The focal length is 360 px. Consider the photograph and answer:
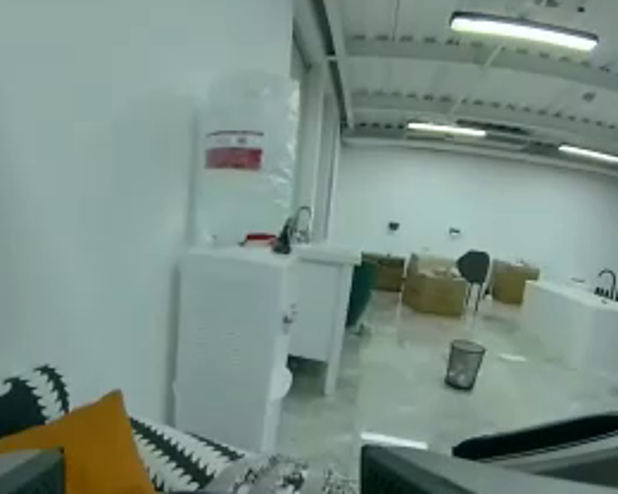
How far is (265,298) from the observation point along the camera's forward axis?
2.943 ft

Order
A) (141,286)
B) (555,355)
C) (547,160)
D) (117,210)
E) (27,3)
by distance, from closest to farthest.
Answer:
(27,3), (117,210), (141,286), (555,355), (547,160)

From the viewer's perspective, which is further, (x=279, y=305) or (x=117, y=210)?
(x=279, y=305)

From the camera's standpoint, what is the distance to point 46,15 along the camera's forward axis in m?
0.44

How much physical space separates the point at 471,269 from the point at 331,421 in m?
3.85

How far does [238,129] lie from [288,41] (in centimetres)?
150.3

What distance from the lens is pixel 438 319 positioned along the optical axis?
4.30 m

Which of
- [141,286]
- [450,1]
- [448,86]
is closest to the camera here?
[141,286]

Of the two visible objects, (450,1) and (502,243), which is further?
(502,243)

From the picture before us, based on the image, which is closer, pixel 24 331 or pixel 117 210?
pixel 24 331

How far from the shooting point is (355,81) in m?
4.84

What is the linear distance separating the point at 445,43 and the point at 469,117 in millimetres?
1812

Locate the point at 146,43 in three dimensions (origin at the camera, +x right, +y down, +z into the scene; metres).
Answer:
(-0.359, -0.489, 0.731)

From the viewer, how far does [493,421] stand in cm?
191.5

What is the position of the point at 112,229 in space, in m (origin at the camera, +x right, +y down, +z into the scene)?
(-0.410, -0.043, 0.683)

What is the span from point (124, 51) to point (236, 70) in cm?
70.0

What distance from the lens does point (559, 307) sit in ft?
11.32

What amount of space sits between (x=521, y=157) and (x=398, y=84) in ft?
7.95

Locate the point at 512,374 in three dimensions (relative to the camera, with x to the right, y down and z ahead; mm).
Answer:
(1665, 978, 2718)

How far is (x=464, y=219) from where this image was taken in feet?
18.68

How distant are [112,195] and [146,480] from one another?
557 millimetres

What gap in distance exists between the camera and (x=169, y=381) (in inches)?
38.56

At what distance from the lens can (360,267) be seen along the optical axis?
3156mm
